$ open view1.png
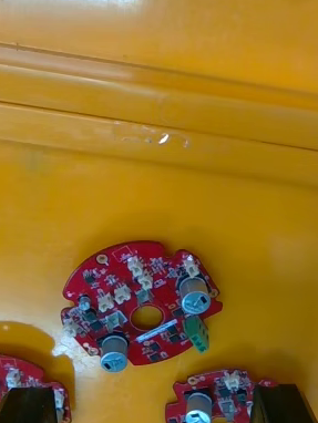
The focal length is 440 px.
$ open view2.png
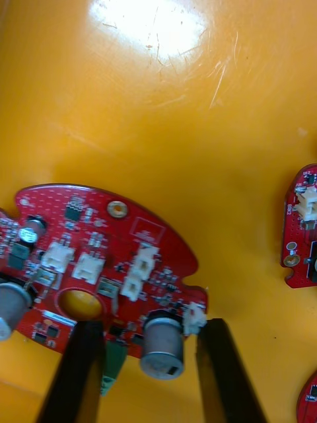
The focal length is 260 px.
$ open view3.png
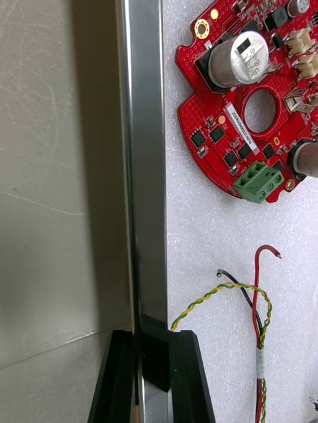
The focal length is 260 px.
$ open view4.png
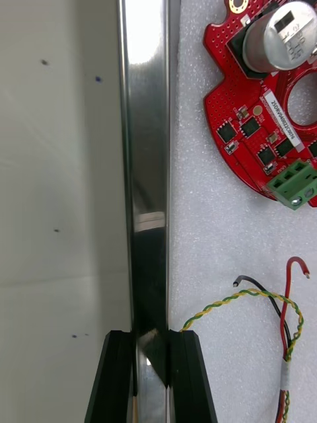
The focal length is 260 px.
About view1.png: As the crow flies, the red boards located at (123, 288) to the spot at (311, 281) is 11.3 centimetres.
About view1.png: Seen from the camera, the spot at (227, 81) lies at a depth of 22.6 centimetres.
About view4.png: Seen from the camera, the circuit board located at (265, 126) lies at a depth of 13.9 centimetres.
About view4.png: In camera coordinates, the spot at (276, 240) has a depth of 16.7 centimetres.
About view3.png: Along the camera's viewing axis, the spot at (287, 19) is 11.8 centimetres out.
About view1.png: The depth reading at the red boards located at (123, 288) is 25.2 centimetres.
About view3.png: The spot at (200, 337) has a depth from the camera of 14.6 centimetres.
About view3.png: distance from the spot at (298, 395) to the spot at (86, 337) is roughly 21.0 centimetres
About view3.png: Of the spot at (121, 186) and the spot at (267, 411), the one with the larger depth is the spot at (267, 411).
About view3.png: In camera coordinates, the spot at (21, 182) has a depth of 8.8 centimetres.
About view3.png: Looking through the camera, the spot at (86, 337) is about 11.3 centimetres away.
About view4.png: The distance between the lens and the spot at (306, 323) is 19.0 centimetres.
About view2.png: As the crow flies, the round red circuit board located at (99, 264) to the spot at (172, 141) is 4.9 centimetres.
